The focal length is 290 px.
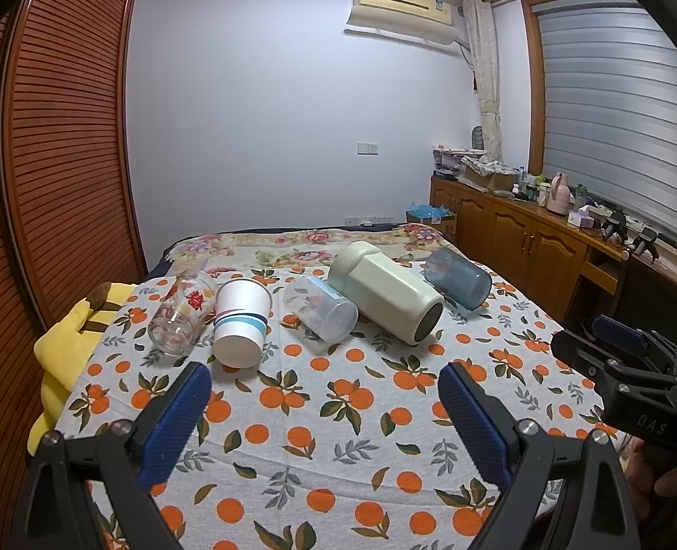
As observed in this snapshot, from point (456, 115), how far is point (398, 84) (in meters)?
0.603

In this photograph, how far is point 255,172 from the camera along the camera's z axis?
6.713ft

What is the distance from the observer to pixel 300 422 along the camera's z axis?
9.20 inches

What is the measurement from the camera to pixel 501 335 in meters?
0.359

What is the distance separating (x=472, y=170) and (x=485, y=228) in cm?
42.5

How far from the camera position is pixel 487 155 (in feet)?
6.443

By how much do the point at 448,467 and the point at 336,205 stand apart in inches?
88.24

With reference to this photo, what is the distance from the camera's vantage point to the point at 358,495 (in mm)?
172

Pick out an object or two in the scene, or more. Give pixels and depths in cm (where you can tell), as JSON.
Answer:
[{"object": "flowered glass", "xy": [181, 313]}, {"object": "wooden cabinet", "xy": [519, 234], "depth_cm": 146.0}, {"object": "clear plastic cup", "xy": [319, 308]}, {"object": "yellow plush toy", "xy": [67, 344]}, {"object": "big cream tumbler", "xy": [386, 294], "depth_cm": 32.8}, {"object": "louvred wooden wardrobe", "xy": [43, 158]}]

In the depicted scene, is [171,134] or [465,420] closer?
[465,420]

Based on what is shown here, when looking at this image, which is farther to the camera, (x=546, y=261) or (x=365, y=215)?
(x=365, y=215)

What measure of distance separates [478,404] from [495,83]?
2560 millimetres

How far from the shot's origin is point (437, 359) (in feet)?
1.040

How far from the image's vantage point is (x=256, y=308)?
30.5 centimetres

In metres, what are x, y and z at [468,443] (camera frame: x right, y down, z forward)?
(0.045, 0.057, 0.081)

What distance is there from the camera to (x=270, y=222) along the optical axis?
2.245 metres

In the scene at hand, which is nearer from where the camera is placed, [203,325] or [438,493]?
[438,493]

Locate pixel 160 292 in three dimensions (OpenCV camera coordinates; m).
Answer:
(-0.293, 0.027, 0.418)
